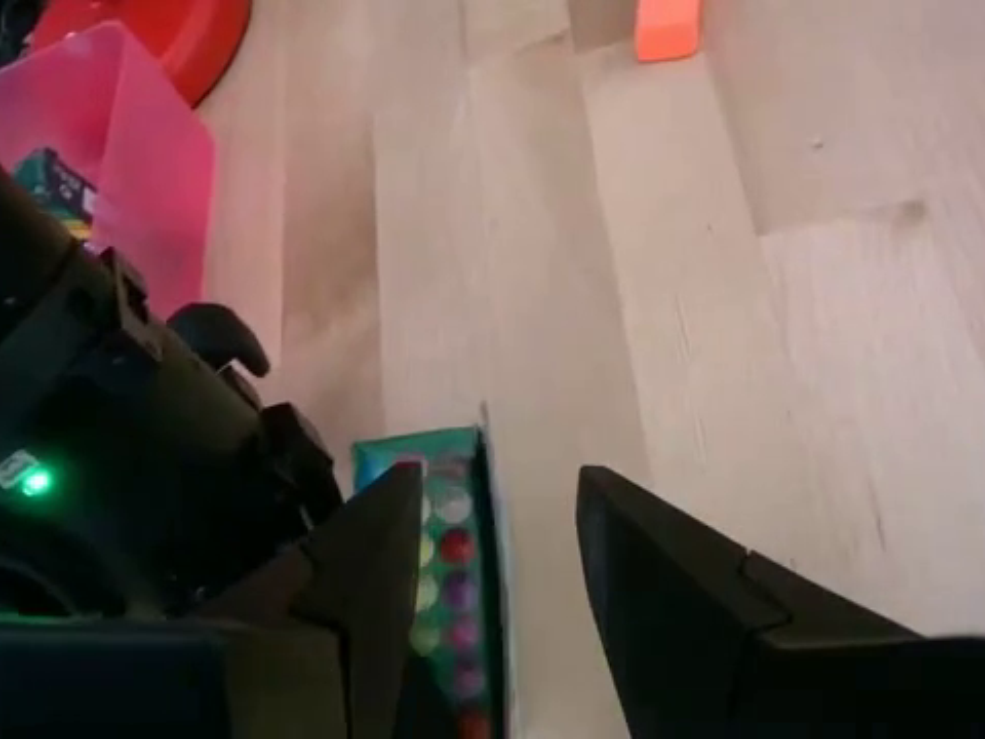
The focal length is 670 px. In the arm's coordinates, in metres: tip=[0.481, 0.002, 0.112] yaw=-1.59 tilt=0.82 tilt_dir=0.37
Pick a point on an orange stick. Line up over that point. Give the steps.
Orange stick: at (663, 50)
Going straight down, the gripper lands at: (608, 569)
Offset right in the picture ≈ 0.042 m
Offset up in the picture ≈ 0.189 m
Picture right, in the arm's axes = (cos(yaw), sin(yaw)) = (cos(-1.59), sin(-1.59)) = (-0.019, -1.000)
Picture up, in the arm's axes = (-sin(yaw), cos(yaw)) = (1.000, -0.019)
Move = offset right · picture right + offset up · picture up = 0.042 · (-0.019, -1.000) + 0.189 · (1.000, -0.019) = (0.188, -0.046) m
Goal = tip + move = (0.481, 0.002) + (0.188, -0.046) = (0.669, -0.044) m
Distance to move = √(0.188² + (-0.046)²) = 0.194 m
Lined up before moving (within 0.02 m)? 0.194 ≥ 0.02, so no
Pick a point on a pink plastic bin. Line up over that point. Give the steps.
Pink plastic bin: at (85, 101)
Going straight down, the gripper lands at: (608, 569)
Offset right in the picture ≈ -0.218 m
Offset up in the picture ≈ 0.224 m
Picture right, in the arm's axes = (cos(yaw), sin(yaw)) = (cos(-1.59), sin(-1.59)) = (-0.019, -1.000)
Picture up, in the arm's axes = (-sin(yaw), cos(yaw)) = (1.000, -0.019)
Move = offset right · picture right + offset up · picture up = -0.218 · (-0.019, -1.000) + 0.224 · (1.000, -0.019) = (0.228, 0.214) m
Goal = tip + move = (0.481, 0.002) + (0.228, 0.214) = (0.709, 0.216) m
Distance to move = √(0.228² + 0.214²) = 0.313 m
Lined up before moving (within 0.02 m)? 0.313 ≥ 0.02, so no
